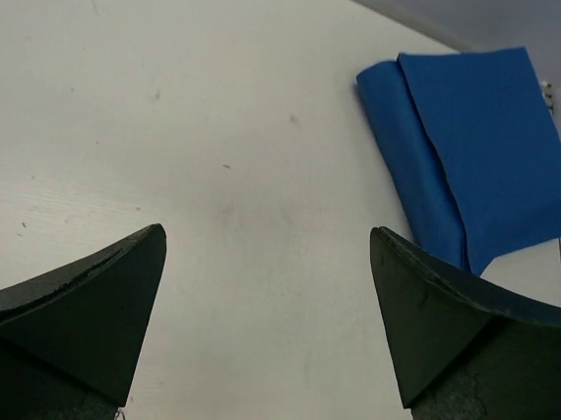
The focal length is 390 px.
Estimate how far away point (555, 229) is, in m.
0.670
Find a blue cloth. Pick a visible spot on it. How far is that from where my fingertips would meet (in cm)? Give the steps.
Where the fingertips would meet: at (268, 233), depth: about 14.9 cm
Blue cloth: at (467, 114), depth: about 62.5 cm
Ahead = object depth - fingertip depth = 62.5 - 14.9 = 47.6 cm
Right of the fingertips: about 30.8 cm
Down from the fingertips: about -13.7 cm
Distance = sqrt(ahead^2 + right^2 + down^2) = sqrt(47.6^2 + 30.8^2 + (-13.7)^2) = 58.3 cm
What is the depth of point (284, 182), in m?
0.531
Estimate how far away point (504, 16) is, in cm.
72.2
